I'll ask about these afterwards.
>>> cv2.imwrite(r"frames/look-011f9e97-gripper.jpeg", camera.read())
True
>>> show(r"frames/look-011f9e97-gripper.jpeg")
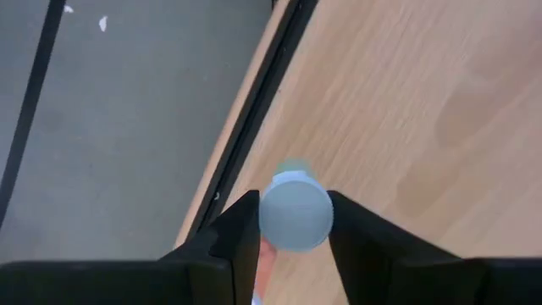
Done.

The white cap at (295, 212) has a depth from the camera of nine centimetres.
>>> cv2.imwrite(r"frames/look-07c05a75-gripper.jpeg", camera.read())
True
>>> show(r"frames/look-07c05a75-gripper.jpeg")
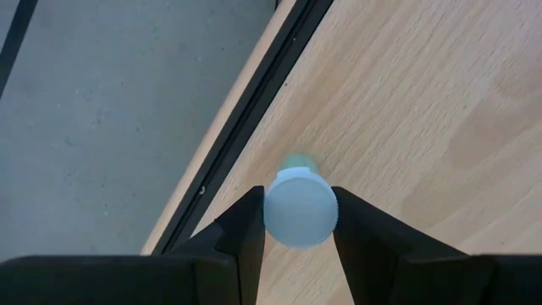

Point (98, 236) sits eighty-four centimetres from the camera.
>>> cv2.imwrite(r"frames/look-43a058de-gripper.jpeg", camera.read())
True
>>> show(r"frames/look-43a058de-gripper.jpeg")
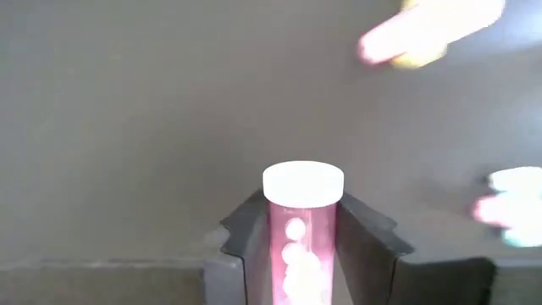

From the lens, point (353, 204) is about nine centimetres away.
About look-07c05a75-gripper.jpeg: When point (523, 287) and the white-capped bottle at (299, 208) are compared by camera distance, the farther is the white-capped bottle at (299, 208).
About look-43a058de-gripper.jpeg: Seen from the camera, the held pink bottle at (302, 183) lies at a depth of nine centimetres.
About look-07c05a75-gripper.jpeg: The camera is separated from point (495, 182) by fifteen centimetres.
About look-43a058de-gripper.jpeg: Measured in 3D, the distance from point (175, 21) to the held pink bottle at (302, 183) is eleven centimetres.
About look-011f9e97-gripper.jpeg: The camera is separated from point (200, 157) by ninety centimetres.
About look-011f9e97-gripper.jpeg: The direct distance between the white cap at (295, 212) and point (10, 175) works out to one hundred thirty-nine centimetres.
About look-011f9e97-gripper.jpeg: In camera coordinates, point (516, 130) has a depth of fifteen centimetres.
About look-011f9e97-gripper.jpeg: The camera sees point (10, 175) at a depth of one hundred four centimetres.
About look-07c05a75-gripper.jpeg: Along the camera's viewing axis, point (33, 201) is eighty-six centimetres out.
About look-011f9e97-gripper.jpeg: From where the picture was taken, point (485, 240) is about sixteen centimetres away.
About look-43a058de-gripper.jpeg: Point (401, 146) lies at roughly twenty centimetres from the camera.
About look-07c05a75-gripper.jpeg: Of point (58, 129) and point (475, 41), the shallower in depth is point (475, 41).
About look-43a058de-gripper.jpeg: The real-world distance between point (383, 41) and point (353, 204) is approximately twelve centimetres.
